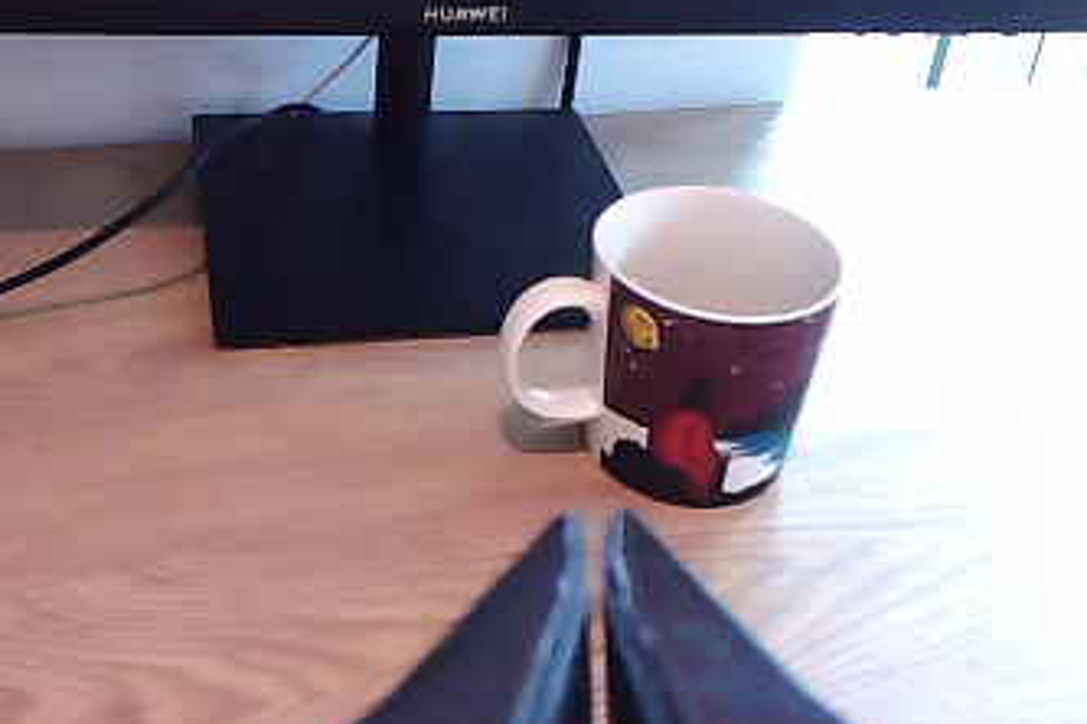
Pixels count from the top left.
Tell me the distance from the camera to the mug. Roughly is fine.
46 cm.
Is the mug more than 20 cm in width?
No.
